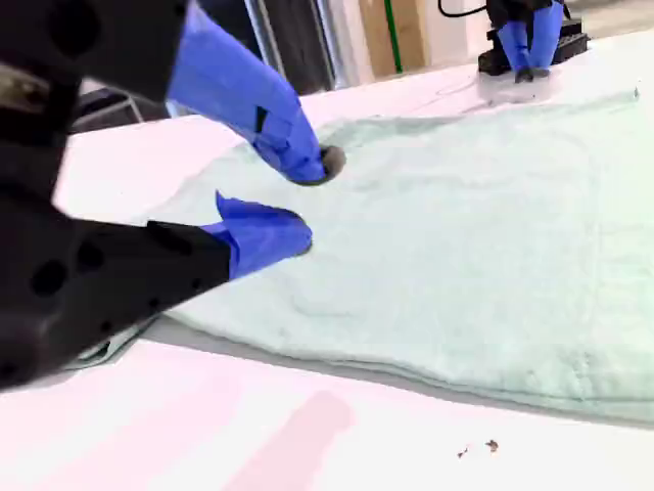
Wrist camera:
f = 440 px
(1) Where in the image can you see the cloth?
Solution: (460, 235)
